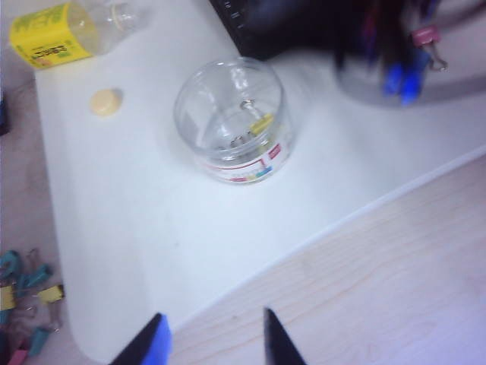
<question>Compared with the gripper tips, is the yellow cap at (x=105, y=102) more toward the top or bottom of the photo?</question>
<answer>The yellow cap at (x=105, y=102) is nearer the top of the photo than the gripper tips.</answer>
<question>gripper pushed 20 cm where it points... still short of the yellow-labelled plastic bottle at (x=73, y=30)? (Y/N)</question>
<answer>Y</answer>
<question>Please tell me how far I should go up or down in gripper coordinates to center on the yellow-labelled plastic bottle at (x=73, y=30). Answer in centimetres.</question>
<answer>The gripper should go 3.7 cm up.</answer>
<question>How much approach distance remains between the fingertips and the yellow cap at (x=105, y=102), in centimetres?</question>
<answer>34.0 cm along the approach axis.</answer>
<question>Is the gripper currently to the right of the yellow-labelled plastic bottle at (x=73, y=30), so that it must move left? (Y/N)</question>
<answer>Y</answer>
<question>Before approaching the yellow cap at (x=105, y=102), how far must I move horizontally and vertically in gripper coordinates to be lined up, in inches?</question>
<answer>You'd move 6.5 in to the left and 1.4 in down.</answer>
